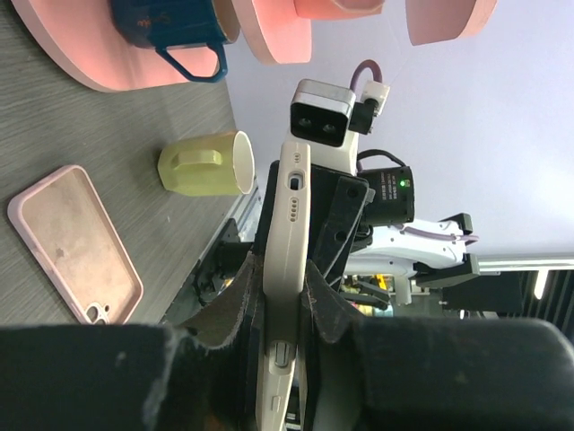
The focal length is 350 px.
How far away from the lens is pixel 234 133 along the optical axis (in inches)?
17.22

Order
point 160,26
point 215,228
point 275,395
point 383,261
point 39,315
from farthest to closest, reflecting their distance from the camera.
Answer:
point 215,228, point 383,261, point 160,26, point 39,315, point 275,395

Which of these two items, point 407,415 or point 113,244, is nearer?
point 407,415

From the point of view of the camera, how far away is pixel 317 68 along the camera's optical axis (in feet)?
2.347

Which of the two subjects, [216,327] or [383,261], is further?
[383,261]

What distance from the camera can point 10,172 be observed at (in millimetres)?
265

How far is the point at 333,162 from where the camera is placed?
268 millimetres

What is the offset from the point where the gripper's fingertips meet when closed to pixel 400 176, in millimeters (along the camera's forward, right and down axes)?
(183, 110, -57)

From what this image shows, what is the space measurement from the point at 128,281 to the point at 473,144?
2.341ft

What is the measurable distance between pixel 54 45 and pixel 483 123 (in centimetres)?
74.1

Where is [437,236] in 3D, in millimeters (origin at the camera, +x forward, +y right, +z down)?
(484, 206, 26)

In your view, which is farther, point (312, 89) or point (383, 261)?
point (383, 261)

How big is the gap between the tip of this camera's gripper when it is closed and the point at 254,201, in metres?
0.719

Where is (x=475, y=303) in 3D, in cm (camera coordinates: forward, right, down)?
(104.1, 56.0, 25.7)

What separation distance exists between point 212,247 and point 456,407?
59.6cm

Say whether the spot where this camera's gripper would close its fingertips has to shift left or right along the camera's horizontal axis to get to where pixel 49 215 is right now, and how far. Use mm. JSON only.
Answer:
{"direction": "left", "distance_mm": 196}

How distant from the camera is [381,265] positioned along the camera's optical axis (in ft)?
1.824

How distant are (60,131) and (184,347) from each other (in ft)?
1.139

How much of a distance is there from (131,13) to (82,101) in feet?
0.318

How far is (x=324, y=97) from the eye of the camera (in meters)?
0.240

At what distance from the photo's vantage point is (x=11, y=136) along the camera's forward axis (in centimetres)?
26.7

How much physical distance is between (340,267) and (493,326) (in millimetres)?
234

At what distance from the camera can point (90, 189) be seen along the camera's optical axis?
33.3cm

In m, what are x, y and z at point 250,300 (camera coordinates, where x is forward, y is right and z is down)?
(0.092, -0.010, 0.022)

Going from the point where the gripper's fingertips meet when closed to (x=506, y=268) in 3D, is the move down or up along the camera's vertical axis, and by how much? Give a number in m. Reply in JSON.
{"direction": "down", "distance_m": 0.110}

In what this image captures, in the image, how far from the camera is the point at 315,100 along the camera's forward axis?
0.787 feet

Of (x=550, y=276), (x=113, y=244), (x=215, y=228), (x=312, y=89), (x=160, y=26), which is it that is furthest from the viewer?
(x=550, y=276)
